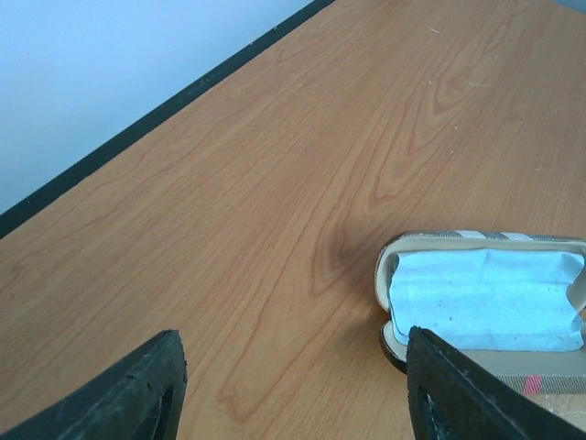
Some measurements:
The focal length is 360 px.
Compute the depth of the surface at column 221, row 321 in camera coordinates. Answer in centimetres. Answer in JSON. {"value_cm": 23.6}
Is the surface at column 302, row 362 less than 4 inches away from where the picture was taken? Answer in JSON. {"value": false}
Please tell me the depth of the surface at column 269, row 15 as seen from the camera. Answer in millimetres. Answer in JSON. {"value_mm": 420}
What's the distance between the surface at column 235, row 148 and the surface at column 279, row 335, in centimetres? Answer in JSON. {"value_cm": 16.5}
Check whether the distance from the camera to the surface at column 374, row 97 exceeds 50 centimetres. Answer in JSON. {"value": false}
